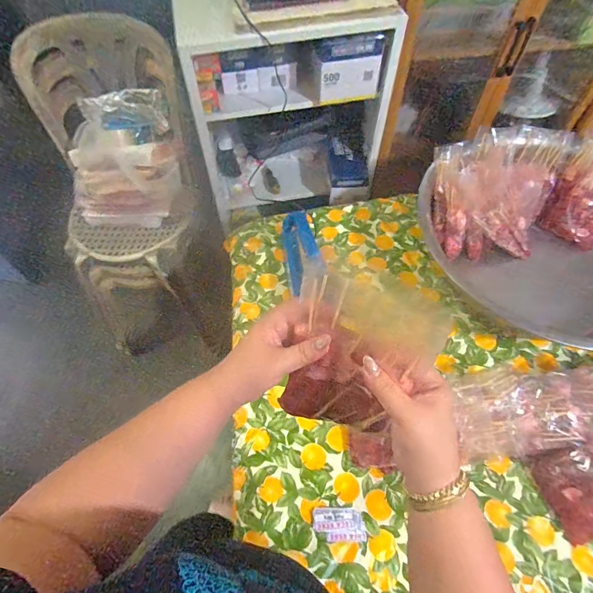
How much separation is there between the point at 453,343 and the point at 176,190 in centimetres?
84.0

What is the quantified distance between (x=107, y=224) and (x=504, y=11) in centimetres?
115.4

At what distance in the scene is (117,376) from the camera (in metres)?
1.489

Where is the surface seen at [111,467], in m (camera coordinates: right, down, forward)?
(-0.174, 0.162, 0.350)

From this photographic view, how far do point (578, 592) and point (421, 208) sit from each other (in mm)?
760

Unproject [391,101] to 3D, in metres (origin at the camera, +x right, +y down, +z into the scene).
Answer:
(0.246, -0.502, 0.956)

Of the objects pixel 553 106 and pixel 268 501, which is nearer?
pixel 268 501

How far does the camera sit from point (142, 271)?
1157 mm

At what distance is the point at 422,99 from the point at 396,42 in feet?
0.994

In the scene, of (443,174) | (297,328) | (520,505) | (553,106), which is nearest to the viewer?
(297,328)

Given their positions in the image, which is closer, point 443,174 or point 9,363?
point 443,174

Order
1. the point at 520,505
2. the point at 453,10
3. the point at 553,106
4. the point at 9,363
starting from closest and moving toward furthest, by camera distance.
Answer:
the point at 520,505 < the point at 453,10 < the point at 553,106 < the point at 9,363

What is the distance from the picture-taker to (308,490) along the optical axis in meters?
0.665

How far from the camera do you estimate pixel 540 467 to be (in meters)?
0.669

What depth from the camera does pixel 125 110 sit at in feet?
3.395

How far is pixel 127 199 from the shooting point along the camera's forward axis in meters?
1.039

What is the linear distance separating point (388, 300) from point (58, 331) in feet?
4.403

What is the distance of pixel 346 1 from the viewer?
797 millimetres

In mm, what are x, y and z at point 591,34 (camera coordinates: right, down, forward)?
(706, -628, 890)

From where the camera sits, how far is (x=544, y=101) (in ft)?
3.398

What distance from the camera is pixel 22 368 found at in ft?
4.836

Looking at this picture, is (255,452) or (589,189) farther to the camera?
(589,189)

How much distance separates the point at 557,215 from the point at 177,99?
3.412ft
